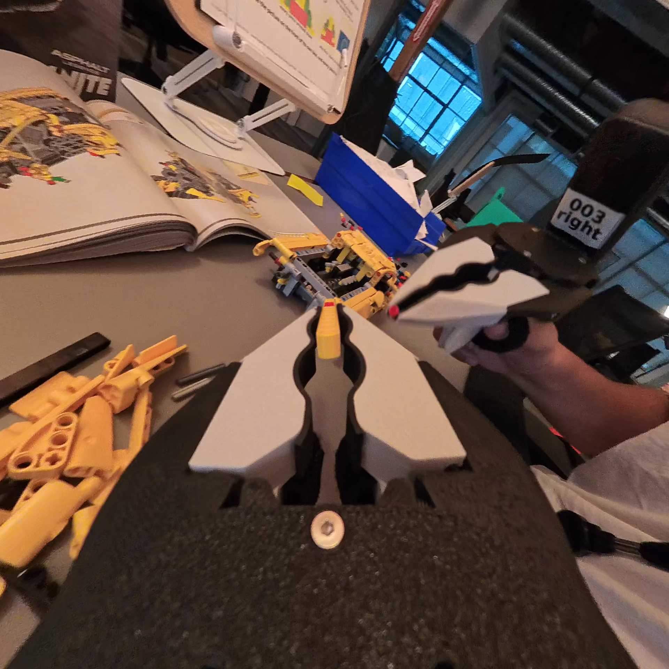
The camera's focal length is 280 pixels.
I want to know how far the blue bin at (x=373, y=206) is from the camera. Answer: 0.594m.
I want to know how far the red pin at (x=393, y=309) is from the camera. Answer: 0.163m.
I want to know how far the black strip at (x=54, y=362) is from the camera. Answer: 0.135m.
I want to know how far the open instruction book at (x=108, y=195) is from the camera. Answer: 0.196m.
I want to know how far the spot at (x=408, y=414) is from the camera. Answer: 0.077m.
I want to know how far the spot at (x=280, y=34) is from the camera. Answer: 0.359m.
